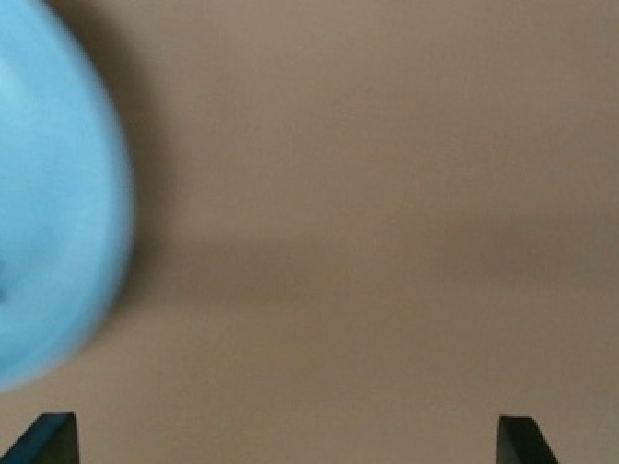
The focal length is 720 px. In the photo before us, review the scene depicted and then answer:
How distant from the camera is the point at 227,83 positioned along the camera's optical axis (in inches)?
10.66

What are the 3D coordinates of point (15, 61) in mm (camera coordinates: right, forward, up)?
(-112, 272, 65)

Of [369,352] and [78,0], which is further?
[369,352]

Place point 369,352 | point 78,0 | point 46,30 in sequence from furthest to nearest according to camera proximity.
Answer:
point 369,352
point 78,0
point 46,30

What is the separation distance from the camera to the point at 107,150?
25.8 cm

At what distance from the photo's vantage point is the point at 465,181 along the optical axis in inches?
10.85

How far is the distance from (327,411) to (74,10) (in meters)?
0.198

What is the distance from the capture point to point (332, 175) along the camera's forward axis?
0.280 m

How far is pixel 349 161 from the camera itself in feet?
0.910

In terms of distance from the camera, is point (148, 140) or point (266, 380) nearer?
point (148, 140)

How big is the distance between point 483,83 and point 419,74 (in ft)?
0.079

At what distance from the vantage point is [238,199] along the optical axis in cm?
28.8

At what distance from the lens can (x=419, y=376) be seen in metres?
0.312

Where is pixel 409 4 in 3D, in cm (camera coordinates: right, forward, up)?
(3.6, 25.3, 8.2)

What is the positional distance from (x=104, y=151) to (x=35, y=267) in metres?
0.076

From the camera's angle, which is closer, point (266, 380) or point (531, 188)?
point (531, 188)

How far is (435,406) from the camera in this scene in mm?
317

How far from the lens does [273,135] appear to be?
27.7cm

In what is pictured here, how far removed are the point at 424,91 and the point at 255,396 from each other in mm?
155

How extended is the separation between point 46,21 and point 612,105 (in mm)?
204

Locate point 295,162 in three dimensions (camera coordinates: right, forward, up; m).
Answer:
(-0.005, 0.280, 0.027)

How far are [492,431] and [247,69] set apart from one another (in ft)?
0.622

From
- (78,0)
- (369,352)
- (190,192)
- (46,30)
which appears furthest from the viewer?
(369,352)
